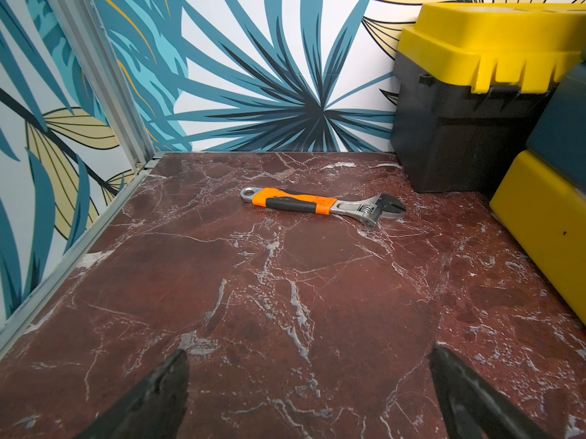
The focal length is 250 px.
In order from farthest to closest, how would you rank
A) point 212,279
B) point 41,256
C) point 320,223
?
point 41,256, point 320,223, point 212,279

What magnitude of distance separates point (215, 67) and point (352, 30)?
0.680ft

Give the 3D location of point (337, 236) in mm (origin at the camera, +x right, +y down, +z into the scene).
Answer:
(51, 19, 275)

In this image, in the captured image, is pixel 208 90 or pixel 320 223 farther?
pixel 208 90

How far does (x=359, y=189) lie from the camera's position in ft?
1.099

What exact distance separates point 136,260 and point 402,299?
0.265 metres

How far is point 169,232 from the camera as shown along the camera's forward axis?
29.2cm

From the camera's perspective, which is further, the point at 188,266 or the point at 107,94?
the point at 107,94

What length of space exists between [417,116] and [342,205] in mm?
145

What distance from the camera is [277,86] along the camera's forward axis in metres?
0.389

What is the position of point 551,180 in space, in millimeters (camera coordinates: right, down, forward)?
(241, -34, 213)

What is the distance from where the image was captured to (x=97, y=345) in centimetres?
20.5

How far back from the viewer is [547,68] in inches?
8.17

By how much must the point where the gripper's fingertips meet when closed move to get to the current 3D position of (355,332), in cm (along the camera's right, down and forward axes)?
(4.5, 3.6, 10.4)

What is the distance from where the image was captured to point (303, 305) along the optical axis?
0.218 metres

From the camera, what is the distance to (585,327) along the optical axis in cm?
19.1

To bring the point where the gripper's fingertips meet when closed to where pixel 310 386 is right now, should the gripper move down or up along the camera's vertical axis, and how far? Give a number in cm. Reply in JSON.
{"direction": "down", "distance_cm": 6.1}

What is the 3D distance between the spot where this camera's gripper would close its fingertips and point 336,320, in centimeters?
12.0

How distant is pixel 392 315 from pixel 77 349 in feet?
0.836

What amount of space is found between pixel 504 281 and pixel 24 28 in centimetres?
57.0

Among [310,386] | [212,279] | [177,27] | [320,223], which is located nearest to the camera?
[310,386]

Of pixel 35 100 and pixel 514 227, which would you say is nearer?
pixel 514 227

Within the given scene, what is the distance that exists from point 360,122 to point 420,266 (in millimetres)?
264

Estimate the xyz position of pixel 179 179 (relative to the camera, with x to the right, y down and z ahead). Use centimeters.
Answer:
(-16.3, -5.5, 36.9)

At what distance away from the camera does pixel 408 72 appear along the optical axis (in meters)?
0.304

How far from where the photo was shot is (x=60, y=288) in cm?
24.5

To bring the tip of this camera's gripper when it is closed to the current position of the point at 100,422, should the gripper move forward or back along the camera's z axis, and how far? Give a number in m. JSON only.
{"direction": "back", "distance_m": 0.030}
